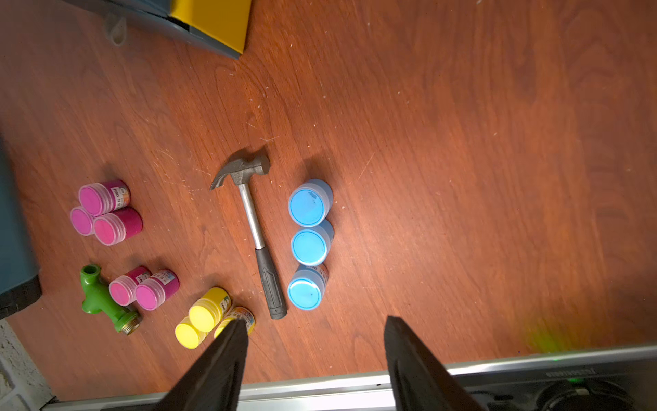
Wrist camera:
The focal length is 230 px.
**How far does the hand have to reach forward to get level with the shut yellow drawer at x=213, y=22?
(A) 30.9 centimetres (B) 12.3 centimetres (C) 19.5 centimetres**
(B) 12.3 centimetres

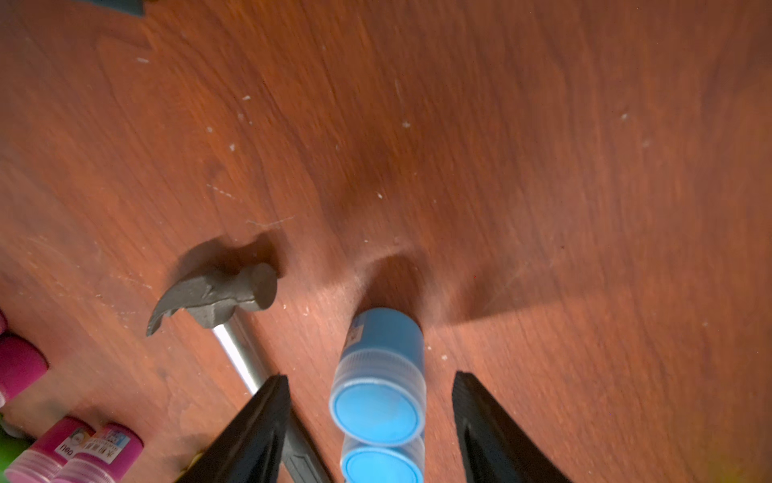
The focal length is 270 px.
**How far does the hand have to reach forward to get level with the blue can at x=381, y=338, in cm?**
0.8 centimetres

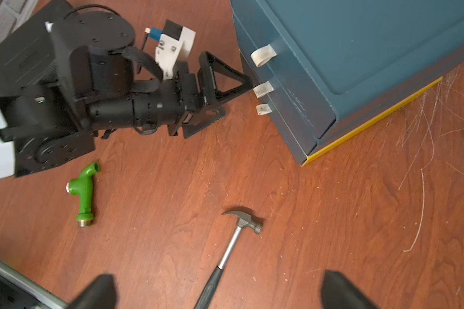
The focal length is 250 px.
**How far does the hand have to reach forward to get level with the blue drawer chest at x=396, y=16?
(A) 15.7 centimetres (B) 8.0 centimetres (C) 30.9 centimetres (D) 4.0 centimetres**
(A) 15.7 centimetres

